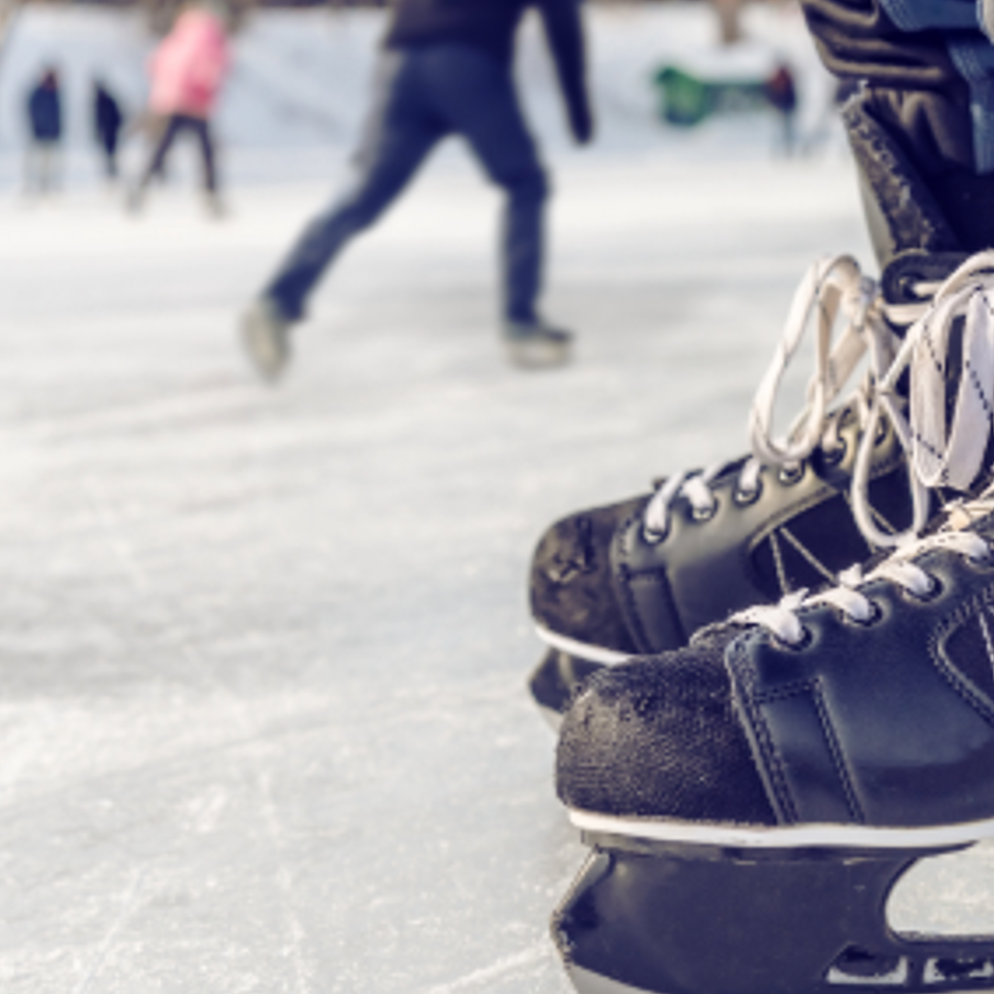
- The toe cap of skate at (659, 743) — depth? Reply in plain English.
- Measured from the camera, the toe cap of skate at (659, 743) is 87.0 cm away.
